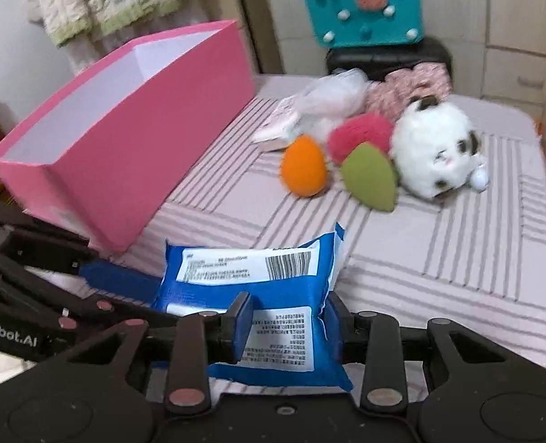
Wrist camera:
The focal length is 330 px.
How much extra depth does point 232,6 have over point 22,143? 74.3 cm.
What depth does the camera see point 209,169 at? 33.3 cm.
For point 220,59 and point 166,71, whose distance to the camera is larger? Point 220,59.
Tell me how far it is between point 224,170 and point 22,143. 26.3 cm.
